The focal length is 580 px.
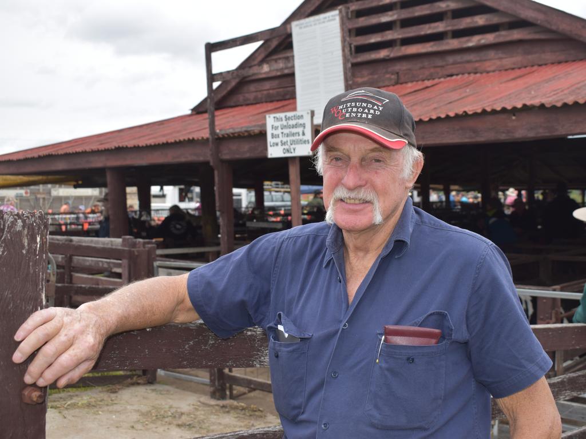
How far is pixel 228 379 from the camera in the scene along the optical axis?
661 cm

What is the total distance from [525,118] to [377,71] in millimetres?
4433

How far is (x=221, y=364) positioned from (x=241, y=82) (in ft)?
33.8

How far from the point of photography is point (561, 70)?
7750mm

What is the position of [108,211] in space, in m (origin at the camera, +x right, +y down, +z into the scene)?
(-3.62, -0.15, 11.33)

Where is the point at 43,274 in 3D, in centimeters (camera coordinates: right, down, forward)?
(-65, 15, 152)

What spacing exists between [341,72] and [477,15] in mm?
3884

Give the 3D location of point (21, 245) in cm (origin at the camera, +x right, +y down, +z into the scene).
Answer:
(-68, 7, 145)

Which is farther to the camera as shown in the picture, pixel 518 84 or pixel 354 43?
pixel 354 43

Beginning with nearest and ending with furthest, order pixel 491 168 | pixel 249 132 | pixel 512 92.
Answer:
1. pixel 512 92
2. pixel 249 132
3. pixel 491 168

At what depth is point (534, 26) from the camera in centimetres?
854

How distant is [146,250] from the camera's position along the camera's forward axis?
6562mm

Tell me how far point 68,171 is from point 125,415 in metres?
7.27

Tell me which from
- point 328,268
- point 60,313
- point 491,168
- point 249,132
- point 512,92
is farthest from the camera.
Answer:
point 491,168

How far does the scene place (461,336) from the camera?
5.16 feet

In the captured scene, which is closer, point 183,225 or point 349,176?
point 349,176

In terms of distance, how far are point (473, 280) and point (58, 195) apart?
59106 millimetres

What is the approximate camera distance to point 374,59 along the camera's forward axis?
987cm

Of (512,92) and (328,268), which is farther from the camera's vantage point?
(512,92)

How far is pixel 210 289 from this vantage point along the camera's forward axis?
1900mm

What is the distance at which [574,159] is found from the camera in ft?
43.3

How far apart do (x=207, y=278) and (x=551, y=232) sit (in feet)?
31.9

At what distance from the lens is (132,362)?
1775 millimetres
